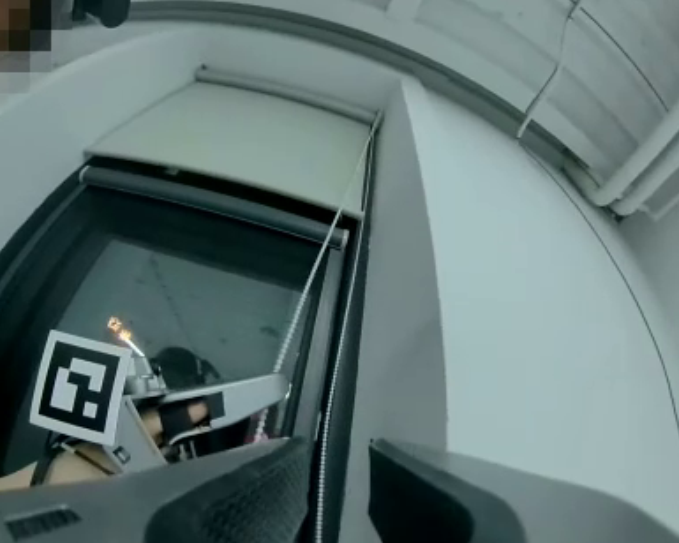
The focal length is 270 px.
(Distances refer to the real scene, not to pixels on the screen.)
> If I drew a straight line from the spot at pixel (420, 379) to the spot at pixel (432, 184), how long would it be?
My estimate is 28.4 cm.
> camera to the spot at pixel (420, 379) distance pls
That's 22.5 cm.
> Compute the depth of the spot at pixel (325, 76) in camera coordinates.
The spot at pixel (325, 76) sits about 92.9 cm away.
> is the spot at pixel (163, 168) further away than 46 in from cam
no
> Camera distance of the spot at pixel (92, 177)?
Maybe 48.4 cm.
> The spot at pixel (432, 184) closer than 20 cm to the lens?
no
